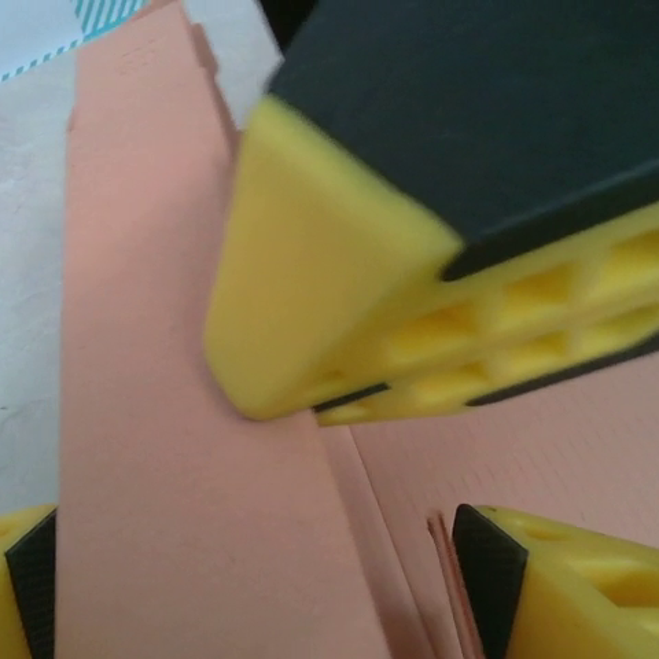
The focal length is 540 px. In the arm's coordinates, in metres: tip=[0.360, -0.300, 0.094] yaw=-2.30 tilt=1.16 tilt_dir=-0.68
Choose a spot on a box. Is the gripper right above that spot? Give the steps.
Box: at (173, 453)
Going straight down, the gripper lands at: (265, 535)
Error right in the image ≈ -0.009 m
Error up in the image ≈ 0.003 m
Image right, in the arm's axes = (cos(yaw), sin(yaw)) = (cos(-2.30), sin(-2.30)) = (-0.666, -0.746)
Image up, in the arm's axes = (-sin(yaw), cos(yaw)) = (0.746, -0.666)
Move = error right * image right + error up * image up = -0.009 * (-0.666, -0.746) + 0.003 * (0.746, -0.666) = (0.008, 0.005) m
Target = tip + move = (0.360, -0.300) + (0.008, 0.005) = (0.368, -0.295) m
Length of the move = sqrt(0.008^2 + 0.005^2) = 0.009 m
Lined up (within 0.02 m)? 0.009 < 0.02, so yes
